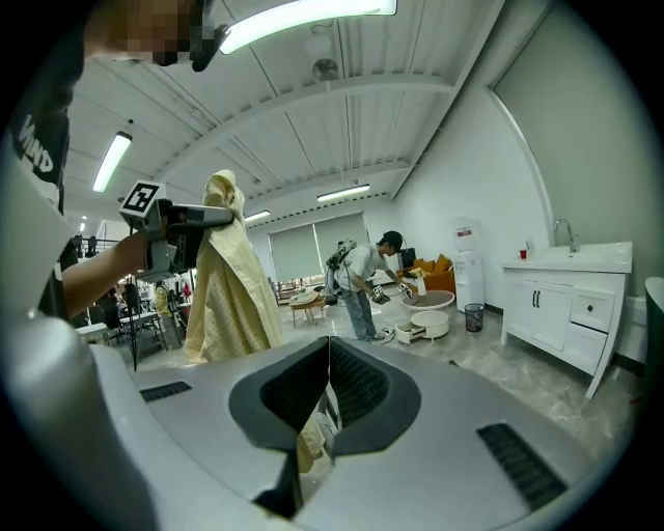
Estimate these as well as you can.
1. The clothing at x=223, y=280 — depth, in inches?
Approx. 7.8in
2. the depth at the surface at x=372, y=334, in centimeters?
Approx. 176.1cm
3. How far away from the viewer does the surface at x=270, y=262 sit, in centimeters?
Approx. 455.1cm
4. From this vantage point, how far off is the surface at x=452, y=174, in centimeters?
Approx. 182.3cm
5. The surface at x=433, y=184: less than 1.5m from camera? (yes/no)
No
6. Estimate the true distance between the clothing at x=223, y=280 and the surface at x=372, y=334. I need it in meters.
Approx. 1.886m
